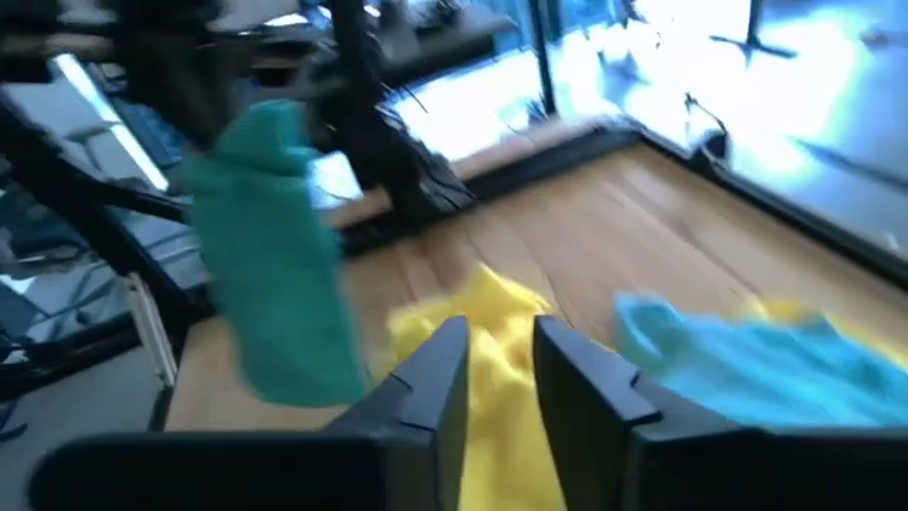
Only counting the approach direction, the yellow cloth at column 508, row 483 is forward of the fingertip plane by 109 mm.
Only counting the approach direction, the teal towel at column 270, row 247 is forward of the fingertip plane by 165 mm.
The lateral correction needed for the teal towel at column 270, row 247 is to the left.
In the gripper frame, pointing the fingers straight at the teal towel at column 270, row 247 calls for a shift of 127 mm left and 36 mm down.
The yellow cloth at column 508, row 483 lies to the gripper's right.
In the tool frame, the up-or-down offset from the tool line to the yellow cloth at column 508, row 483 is 163 mm down.
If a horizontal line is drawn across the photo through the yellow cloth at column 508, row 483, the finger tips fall above it.
